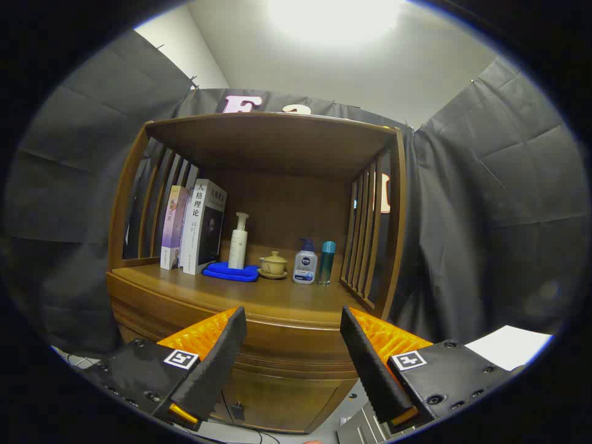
For the wooden cabinet at (x=282, y=364) and the countertop at (x=270, y=296), whose distance to the camera is larger? -> countertop
Depth to the folded blue cloth at (x=231, y=272), please. Use inches. Digits only. -> 18.5
Work out how far pixel (x=259, y=190) is from the camera's viewpoint. Use inches. Digits only. -> 26.4
I want to know how far the pump lotion bottle at (x=305, y=263) is from the camera. Use inches. Digits only. -> 21.1
